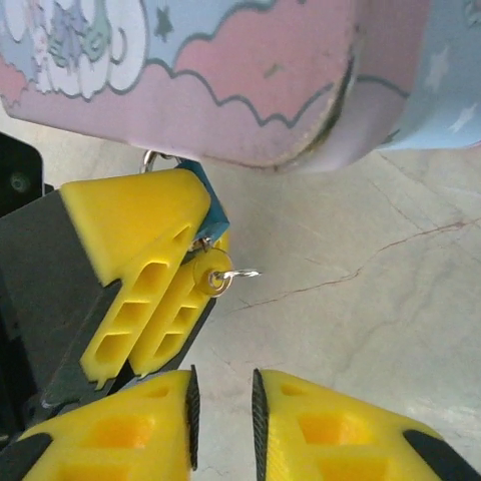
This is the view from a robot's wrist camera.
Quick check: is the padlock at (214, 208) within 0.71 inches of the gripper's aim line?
nope
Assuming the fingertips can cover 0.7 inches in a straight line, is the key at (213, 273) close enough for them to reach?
nope
